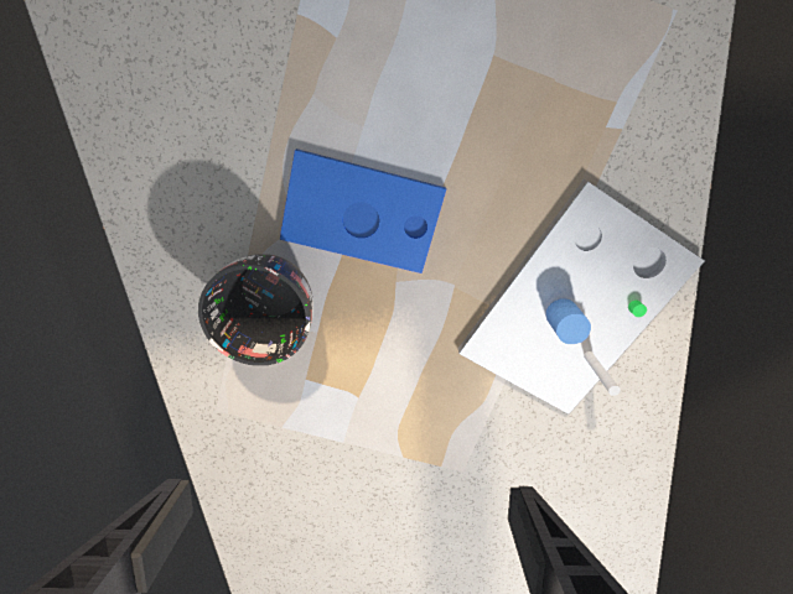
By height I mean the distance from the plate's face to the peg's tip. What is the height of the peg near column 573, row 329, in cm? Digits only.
3.3
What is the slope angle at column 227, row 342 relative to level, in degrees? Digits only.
87
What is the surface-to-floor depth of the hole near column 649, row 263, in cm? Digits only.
0.8
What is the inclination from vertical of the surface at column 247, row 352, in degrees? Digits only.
3
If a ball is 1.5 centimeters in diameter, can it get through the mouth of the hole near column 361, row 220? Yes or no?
Yes
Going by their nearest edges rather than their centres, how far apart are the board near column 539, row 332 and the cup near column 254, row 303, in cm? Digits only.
14.3
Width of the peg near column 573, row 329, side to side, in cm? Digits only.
2.9
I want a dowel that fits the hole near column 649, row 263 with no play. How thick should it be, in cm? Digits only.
2.9
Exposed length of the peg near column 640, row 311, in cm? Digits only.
1.0
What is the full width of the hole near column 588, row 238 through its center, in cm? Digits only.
2.3
